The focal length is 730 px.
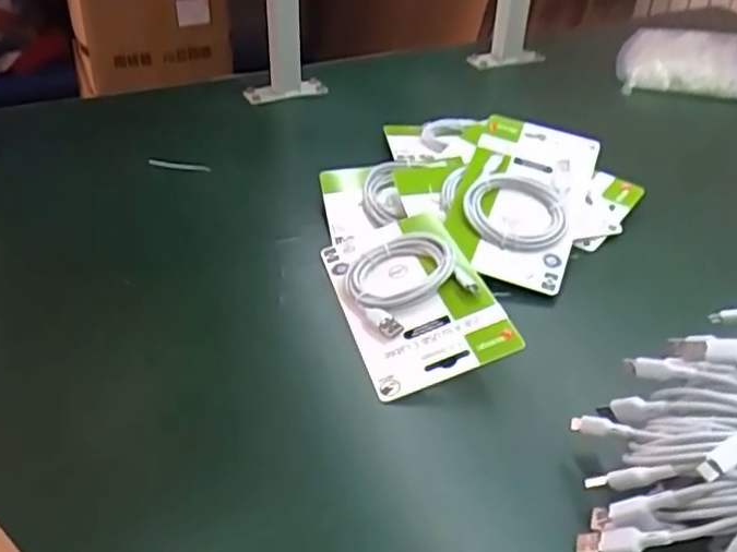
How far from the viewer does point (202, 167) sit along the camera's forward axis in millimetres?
751

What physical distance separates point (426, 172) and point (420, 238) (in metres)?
0.091

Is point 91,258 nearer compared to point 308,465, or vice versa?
point 308,465

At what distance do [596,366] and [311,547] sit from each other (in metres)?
0.268

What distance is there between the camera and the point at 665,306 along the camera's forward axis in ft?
1.839

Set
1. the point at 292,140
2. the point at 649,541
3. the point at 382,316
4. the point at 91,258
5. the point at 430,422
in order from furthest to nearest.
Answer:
the point at 91,258 > the point at 292,140 > the point at 430,422 > the point at 382,316 > the point at 649,541

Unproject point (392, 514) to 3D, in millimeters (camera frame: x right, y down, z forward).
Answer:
(19, 193, 592)

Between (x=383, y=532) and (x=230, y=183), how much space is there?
0.400m

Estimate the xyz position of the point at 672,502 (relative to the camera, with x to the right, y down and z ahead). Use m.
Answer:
(0.146, 0.109, 0.360)

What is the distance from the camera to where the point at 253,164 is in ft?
2.629

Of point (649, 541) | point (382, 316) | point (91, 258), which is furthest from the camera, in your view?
point (91, 258)

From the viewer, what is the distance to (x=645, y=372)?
1.372 ft

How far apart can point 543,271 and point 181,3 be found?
57.63 inches

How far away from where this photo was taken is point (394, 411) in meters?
0.571

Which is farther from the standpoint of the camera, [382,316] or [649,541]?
[382,316]

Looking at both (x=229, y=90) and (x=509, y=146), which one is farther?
(x=229, y=90)

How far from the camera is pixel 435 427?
57.2 centimetres

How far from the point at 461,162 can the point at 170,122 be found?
0.362 m

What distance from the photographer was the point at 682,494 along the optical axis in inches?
14.09

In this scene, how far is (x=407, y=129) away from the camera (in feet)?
2.457

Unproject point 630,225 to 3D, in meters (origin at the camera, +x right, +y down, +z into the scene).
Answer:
(0.216, -0.042, 0.618)

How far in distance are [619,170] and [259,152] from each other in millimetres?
380

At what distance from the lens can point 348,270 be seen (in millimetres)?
572
